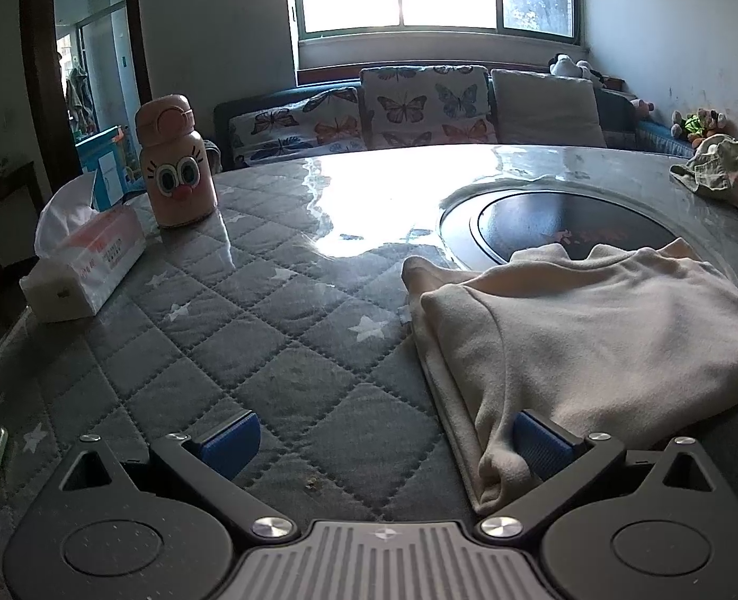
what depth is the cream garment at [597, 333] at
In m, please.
0.184 m
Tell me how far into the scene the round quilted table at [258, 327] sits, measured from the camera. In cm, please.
25.0 cm
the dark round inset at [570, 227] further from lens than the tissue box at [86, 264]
Yes
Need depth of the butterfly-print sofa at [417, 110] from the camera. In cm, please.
165.2 cm
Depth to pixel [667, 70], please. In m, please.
1.487 m
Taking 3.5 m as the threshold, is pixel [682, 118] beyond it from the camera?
No
